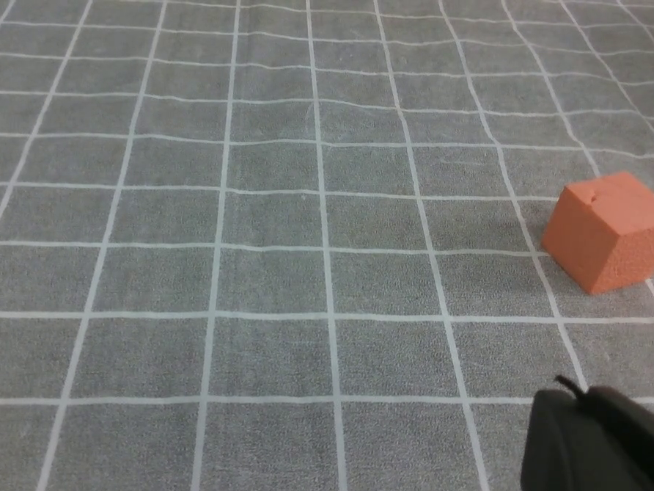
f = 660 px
The orange cube @ <611, 230>: how wide, in cm?
Roughly 5.5 cm

Where along the depth axis is the orange cube @ <611, 230>, counting from the camera, in cm?
Roughly 26.6 cm

